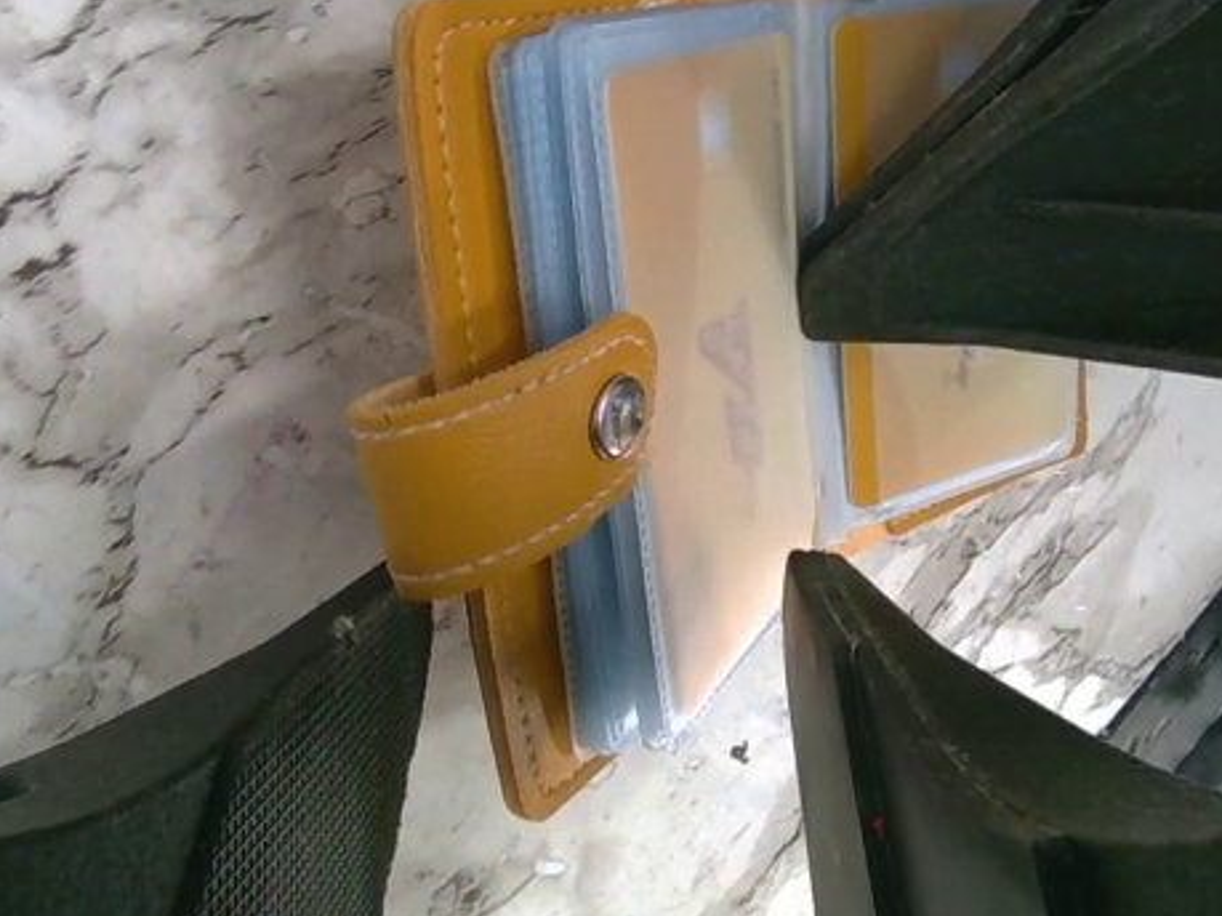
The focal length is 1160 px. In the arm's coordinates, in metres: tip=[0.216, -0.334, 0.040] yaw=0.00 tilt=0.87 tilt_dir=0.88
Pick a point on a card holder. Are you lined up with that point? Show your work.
Card holder: pixel (531, 504)
Spot straight below the gripper: (606, 576)
Gap right in the image ~ -0.019 m
Gap up in the image ~ 0.016 m
Image right, in the arm's axes = (cos(yaw), sin(yaw)) = (cos(0.00), sin(0.00)) = (1.000, 0.000)
Image up, in the arm's axes = (-sin(yaw), cos(yaw)) = (0.000, 1.000)
Move = gap right * image right + gap up * image up = -0.019 * (1.000, 0.000) + 0.016 * (0.000, 1.000) = (-0.019, 0.016) m
Goal = tip + move = (0.216, -0.334) + (-0.019, 0.016) = (0.197, -0.318) m
Distance to move = sqrt((-0.019)**2 + 0.016**2) = 0.025 m
Lined up (within 0.02 m)? 0.025 >= 0.02, so no
